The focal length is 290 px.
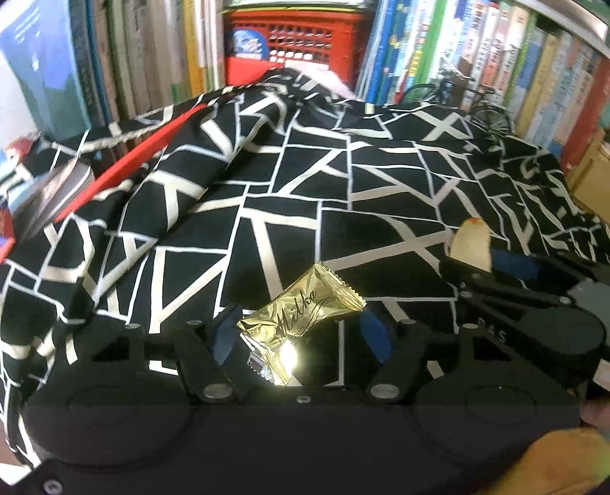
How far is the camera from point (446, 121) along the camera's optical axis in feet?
1.001

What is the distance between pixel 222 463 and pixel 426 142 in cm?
36.5

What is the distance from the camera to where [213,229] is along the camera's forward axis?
0.226 meters

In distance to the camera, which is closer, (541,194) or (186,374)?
(186,374)

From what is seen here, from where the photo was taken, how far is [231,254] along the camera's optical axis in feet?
0.695

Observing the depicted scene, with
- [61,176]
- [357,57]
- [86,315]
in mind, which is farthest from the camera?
[357,57]

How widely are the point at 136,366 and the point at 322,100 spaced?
346 millimetres

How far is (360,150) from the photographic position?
29.6 cm

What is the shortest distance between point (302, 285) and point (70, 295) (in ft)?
0.559

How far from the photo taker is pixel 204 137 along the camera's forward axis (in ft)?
0.769

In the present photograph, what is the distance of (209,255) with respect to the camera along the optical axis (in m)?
0.210

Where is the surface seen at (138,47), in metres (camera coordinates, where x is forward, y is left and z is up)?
(0.236, 0.195, 0.228)

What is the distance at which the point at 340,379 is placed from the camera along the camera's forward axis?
0.160m

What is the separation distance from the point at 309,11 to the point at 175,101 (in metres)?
0.225

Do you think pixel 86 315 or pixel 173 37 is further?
pixel 173 37

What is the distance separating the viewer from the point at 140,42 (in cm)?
23.6

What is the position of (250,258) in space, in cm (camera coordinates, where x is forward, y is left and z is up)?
(21.0, 4.0, -1.4)
